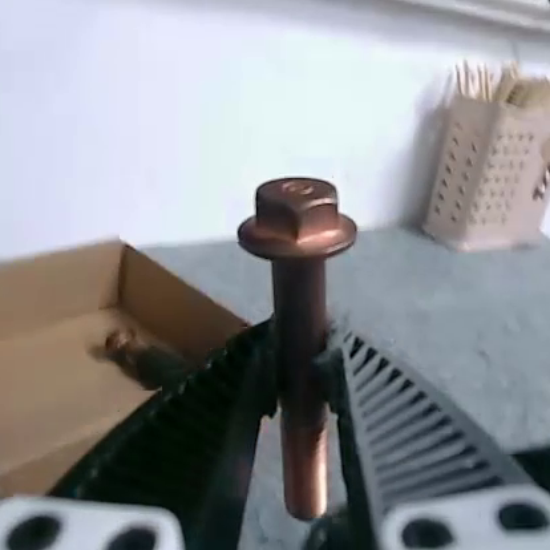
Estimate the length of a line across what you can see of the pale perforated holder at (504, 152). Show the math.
Physical size ≈ 16.6 cm
Opposite edges: (483, 249), (515, 107)
Apparent size = √((515 - 483)² + (249 - 107)²) = 146 px
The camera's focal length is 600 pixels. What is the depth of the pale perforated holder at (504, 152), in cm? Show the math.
Depth = focal length × physical size / apparent size = 600 × 16.6 / 146 = 68.2 cm
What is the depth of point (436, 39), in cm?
62.3
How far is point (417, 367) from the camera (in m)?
0.429
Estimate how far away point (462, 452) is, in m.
0.086
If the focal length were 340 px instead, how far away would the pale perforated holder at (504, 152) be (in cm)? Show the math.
Depth = focal length × physical size / apparent size = 340 × 16.6 / 146 = 38.7 cm
